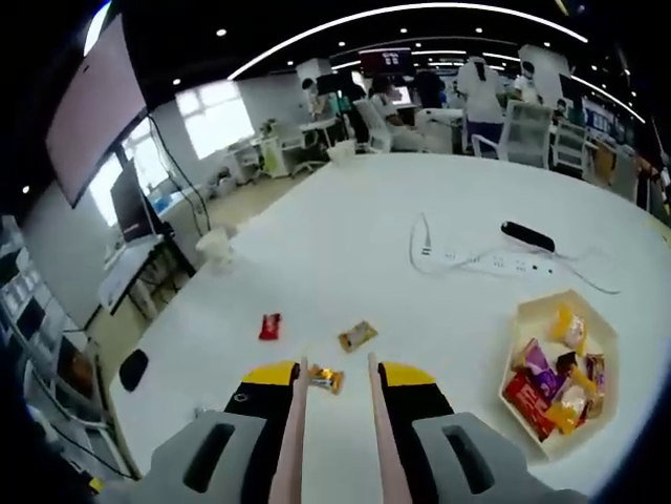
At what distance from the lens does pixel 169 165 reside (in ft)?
10.399

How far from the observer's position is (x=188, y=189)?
1.796 metres

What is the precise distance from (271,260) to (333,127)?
373.7cm

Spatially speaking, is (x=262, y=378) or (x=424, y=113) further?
(x=424, y=113)

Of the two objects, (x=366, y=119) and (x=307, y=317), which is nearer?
(x=307, y=317)

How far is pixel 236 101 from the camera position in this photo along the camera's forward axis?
151.60 inches

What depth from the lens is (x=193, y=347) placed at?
30.5 cm

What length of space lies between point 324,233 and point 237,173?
4.381 metres

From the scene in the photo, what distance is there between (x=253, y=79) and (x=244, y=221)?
4.326 metres

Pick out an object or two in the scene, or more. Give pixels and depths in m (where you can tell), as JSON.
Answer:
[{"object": "white table", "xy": [346, 252], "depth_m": 0.399}, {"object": "gold-wrapped candy", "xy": [326, 379], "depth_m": 0.223}, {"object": "tray", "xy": [524, 415]}]

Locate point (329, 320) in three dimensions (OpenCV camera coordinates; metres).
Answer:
(-0.012, 0.083, 0.296)

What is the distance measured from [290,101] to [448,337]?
662.9 centimetres

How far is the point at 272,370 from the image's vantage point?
89 mm

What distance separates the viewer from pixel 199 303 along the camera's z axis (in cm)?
38.9

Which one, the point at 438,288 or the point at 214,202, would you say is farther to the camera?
the point at 214,202

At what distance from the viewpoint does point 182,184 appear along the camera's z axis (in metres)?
3.512

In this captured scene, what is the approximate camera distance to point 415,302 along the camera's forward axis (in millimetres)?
284

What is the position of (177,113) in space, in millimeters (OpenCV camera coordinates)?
(-3308, -3000, 2920)
